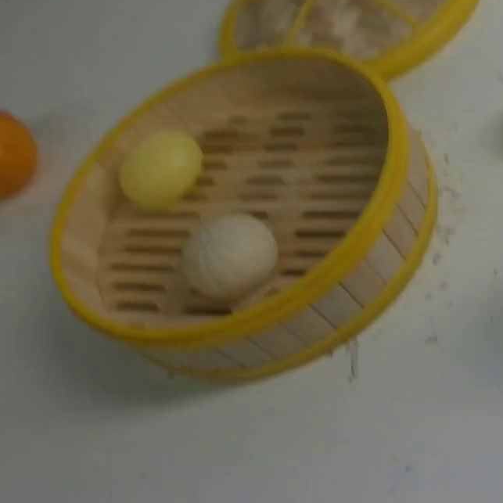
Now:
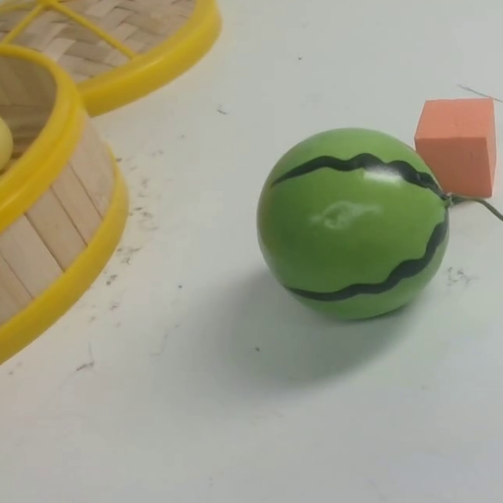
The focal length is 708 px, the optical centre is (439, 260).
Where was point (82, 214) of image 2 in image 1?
[414, 210]
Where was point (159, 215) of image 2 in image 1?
[464, 191]
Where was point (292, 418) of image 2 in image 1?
out of view
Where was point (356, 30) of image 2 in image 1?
out of view
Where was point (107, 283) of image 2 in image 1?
[434, 262]
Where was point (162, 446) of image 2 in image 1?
out of view
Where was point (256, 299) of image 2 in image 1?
out of view
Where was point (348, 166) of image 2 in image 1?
out of view
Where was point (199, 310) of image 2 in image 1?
out of view
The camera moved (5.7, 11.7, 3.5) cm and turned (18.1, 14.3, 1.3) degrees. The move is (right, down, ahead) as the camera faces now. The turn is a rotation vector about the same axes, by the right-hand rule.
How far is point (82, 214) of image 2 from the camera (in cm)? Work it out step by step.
Same point in image 1: (414, 210)
Lens distortion: small
With the camera's turn undone = (414, 210) rotated by (-18.1, -14.3, -1.3) degrees = (228, 444)
Shift in y = 444 - 214 = 230 px
Pixels from centre = 444 - 260 = 184 px
Depth = (focal length · move down - pixels from centre · move ahead) / shift = (708 · 11.7 - 184 · 3.5) / 230 = (8283.6 - 644) / 230 = 7639.6 / 230 = 33.2 cm
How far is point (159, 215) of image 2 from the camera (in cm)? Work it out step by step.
Same point in image 1: (464, 191)
Lens distortion: small
With the camera's turn undone = (464, 191) rotated by (-18.1, -14.3, -1.3) degrees = (283, 421)
Shift in y = 421 - 215 = 206 px
Pixels from centre = 421 - 260 = 161 px
Depth = (focal length · move down - pixels from centre · move ahead) / shift = (708 · 11.7 - 161 · 3.5) / 206 = (8283.6 - 563.5) / 206 = 7720.1 / 206 = 37.5 cm
